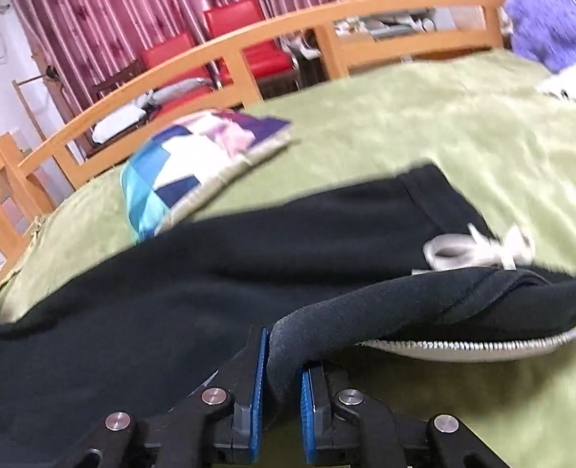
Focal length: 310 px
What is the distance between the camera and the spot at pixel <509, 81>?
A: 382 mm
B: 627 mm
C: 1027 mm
B: 627 mm
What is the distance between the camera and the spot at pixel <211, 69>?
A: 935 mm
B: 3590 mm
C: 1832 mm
C: 1832 mm
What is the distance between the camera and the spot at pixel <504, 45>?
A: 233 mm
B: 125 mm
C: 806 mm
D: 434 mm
C: 806 mm
